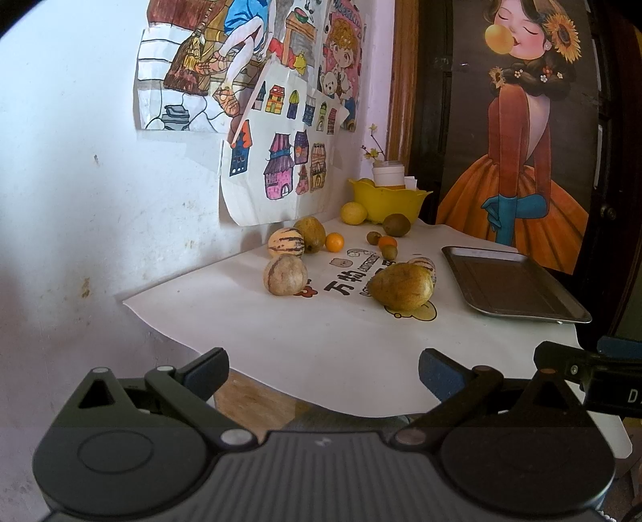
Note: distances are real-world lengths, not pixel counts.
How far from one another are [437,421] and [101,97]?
0.324 m

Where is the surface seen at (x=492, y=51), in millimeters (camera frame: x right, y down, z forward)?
(604, -812, 697)

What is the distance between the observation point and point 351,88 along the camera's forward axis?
0.644 m

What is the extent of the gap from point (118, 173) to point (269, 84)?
0.848ft

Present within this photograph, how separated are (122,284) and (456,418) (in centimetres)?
31.5

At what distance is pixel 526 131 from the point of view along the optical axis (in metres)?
0.759

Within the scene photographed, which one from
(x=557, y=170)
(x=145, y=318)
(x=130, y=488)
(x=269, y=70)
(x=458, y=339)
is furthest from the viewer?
(x=557, y=170)

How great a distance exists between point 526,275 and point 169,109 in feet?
2.011

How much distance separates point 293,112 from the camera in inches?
17.57

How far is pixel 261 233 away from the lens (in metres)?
0.475

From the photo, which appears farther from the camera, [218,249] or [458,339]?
[218,249]

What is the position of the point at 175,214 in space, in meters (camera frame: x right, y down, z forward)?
(-0.171, -0.074, 0.308)

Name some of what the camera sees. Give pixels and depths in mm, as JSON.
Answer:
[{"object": "brownish pear", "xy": [400, 286], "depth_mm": 297}, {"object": "lemon", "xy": [354, 213], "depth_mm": 683}, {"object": "yellow bowl", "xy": [387, 202], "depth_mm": 675}, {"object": "white sheet", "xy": [321, 333], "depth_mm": 266}, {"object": "empty metal tray", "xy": [517, 285], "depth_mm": 420}, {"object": "round brown fruit", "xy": [284, 275], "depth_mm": 310}]

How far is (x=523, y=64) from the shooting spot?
66.2 cm

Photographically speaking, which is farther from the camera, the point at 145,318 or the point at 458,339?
the point at 458,339

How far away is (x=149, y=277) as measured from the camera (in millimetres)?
294

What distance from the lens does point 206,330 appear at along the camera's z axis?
0.245m

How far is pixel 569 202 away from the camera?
764mm
